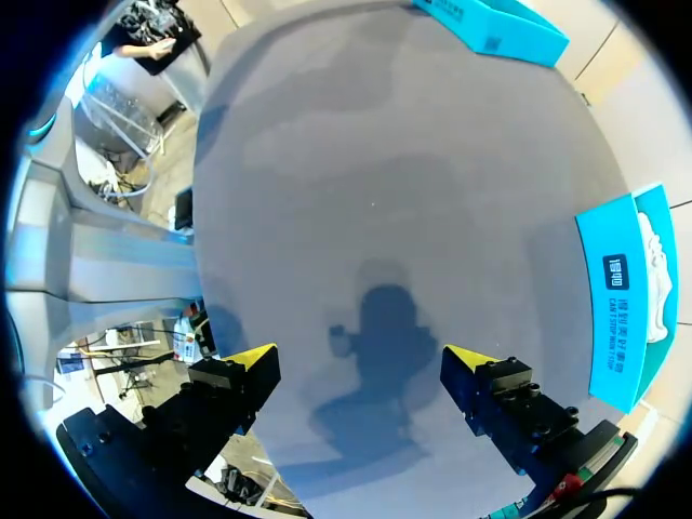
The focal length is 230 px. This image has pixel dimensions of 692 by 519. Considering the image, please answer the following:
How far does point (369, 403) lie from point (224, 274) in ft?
0.948

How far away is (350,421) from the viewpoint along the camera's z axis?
0.910 feet

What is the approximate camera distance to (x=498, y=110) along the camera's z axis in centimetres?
27.7

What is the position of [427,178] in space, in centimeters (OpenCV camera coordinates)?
(9.0, -11.8, 28.5)

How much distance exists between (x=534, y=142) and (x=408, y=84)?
245 millimetres

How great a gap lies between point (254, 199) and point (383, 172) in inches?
7.68

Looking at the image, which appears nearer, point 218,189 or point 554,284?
point 554,284

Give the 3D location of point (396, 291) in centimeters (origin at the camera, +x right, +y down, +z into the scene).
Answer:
(4.4, 3.2, 28.2)

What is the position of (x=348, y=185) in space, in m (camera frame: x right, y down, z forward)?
(-0.017, -0.109, 0.295)

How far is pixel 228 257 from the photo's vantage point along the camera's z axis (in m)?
0.309

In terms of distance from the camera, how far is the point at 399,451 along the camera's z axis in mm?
266

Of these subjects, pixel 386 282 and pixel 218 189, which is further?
pixel 218 189

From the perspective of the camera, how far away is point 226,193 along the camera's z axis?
0.317 m

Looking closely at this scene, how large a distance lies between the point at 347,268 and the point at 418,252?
3.66 inches

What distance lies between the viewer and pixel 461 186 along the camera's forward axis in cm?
27.9

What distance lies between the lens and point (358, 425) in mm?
276

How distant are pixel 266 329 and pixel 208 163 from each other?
1.063ft

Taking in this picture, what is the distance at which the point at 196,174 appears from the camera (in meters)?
0.329

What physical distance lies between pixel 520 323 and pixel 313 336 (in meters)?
0.294

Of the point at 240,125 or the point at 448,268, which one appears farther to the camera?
the point at 240,125

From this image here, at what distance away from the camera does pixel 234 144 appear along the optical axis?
12.70 inches
